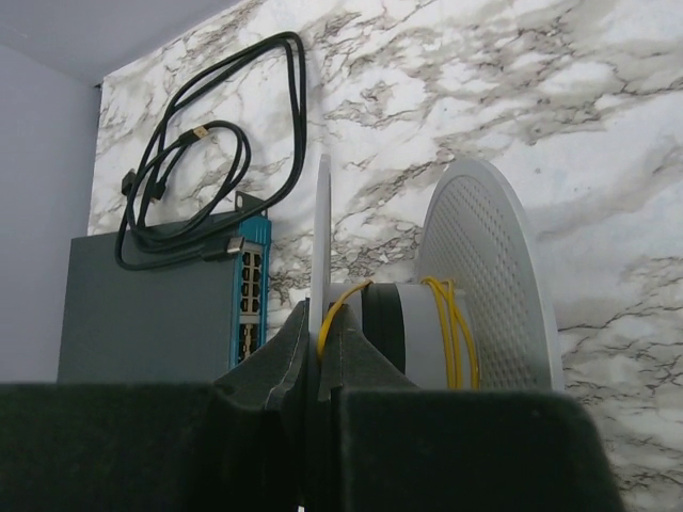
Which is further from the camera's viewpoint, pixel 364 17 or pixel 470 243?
pixel 364 17

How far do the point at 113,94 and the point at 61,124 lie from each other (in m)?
0.096

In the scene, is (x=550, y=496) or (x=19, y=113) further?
(x=19, y=113)

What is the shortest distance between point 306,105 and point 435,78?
0.427 feet

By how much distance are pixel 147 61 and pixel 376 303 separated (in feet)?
1.831

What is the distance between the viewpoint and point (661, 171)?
254mm

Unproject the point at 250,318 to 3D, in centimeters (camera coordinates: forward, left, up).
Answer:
(38.2, 8.6, -5.2)

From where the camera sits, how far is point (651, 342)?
246mm

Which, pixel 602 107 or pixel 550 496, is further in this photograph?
pixel 602 107

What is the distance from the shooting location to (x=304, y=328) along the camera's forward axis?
4.57 inches

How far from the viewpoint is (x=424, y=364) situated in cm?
17.5

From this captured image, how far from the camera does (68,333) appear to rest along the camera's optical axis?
0.494 meters

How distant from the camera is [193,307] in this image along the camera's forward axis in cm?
38.9

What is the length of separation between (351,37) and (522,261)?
0.331 m

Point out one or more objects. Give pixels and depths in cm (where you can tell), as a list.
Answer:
- wire [448, 320]
- white spool [486, 267]: 17.0 cm
- counter [555, 128]: 28.8 cm

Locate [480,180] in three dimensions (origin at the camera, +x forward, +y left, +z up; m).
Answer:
(0.177, -0.058, 0.034)

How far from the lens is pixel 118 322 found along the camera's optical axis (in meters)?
0.445

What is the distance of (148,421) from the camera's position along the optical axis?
3.3 centimetres
